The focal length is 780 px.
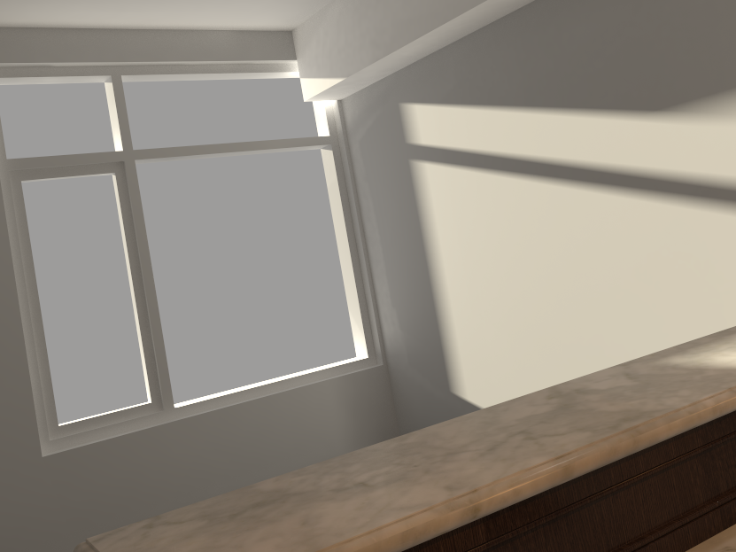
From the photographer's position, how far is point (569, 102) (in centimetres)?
384

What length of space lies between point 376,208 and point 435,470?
4.42m

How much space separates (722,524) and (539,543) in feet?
1.11

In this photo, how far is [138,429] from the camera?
4.63 metres

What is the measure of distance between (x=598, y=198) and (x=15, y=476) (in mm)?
3343

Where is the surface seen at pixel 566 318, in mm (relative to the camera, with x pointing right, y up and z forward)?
(1020, -215, 4104)

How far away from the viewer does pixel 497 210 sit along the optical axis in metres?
4.39

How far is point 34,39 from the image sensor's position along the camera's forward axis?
4377mm

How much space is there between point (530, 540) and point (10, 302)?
3.90m

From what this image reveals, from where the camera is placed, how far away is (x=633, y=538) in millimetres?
1062

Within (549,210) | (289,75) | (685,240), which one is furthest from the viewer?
(289,75)

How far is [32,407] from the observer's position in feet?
14.0

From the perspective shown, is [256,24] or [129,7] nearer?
[129,7]

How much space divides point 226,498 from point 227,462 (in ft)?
13.1

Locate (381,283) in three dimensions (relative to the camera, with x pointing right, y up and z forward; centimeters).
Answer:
(9, -5, 548)

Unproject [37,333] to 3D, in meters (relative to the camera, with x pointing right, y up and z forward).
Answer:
(-1.87, -0.33, 4.39)

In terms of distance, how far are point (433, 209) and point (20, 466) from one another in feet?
9.06

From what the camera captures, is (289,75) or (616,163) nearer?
(616,163)

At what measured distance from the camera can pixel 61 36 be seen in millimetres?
4464

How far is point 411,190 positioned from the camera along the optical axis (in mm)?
5013

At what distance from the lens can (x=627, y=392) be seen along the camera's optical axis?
1.25 m

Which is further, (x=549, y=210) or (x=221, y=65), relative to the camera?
(x=221, y=65)

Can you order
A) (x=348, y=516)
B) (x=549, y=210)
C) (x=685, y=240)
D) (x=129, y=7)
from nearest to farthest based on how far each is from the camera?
(x=348, y=516) < (x=685, y=240) < (x=549, y=210) < (x=129, y=7)
